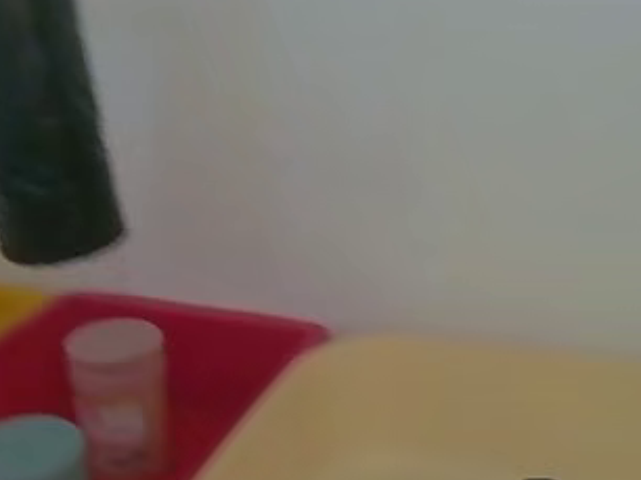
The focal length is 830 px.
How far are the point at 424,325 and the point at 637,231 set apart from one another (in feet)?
0.401

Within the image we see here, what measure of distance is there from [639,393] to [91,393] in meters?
0.270

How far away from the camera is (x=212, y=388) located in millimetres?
492

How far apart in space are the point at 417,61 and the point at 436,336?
14.7 cm

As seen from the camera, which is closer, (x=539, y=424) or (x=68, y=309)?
(x=539, y=424)

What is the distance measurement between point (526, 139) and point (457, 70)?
0.046 metres

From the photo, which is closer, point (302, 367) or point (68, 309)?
point (302, 367)

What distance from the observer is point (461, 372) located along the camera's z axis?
0.423m

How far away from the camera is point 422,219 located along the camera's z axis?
0.433m

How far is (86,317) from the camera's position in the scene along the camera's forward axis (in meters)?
0.508

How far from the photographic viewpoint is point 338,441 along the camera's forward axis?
0.438 meters

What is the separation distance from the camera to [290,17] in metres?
0.413

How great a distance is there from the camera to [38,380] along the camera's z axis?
480 mm

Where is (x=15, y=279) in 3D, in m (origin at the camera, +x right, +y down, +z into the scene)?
(-0.205, 0.027, 0.551)

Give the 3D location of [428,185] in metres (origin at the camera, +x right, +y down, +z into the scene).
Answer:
(0.054, -0.027, 0.424)

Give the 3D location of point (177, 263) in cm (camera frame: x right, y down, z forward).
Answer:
(-8.7, 1.5, 49.9)

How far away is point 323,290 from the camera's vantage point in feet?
1.542

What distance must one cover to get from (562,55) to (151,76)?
0.698ft

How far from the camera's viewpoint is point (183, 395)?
499 millimetres

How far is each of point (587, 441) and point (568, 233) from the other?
0.344ft

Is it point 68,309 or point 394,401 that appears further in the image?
point 68,309
